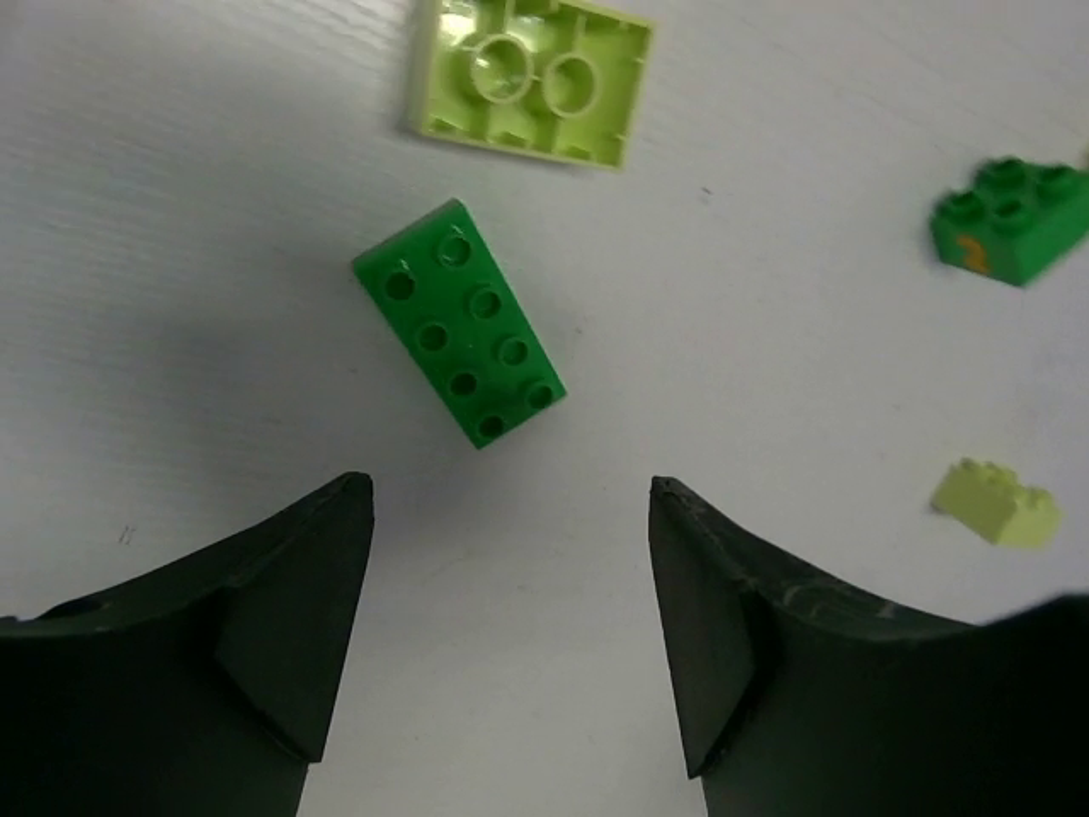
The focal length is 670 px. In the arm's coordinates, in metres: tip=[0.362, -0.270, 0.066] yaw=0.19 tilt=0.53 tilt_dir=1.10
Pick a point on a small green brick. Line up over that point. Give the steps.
Small green brick: at (433, 276)
Going straight down, the gripper lands at: (461, 409)
Offset right in the image ≈ -0.005 m
Offset up in the image ≈ 0.038 m
Image right, in the arm's axes = (cos(yaw), sin(yaw)) = (cos(0.19), sin(0.19)) = (0.982, 0.189)
Image up, in the arm's axes = (-sin(yaw), cos(yaw)) = (-0.189, 0.982)
Move = offset right · image right + offset up · image up = -0.005 · (0.982, 0.189) + 0.038 · (-0.189, 0.982) = (-0.012, 0.036) m
Target = tip + move = (0.362, -0.270) + (-0.012, 0.036) = (0.350, -0.234) m
Distance to move = √((-0.012)² + 0.036²) = 0.038 m
Lined up already (within 0.02 m)? 0.038 ≥ 0.02, so no
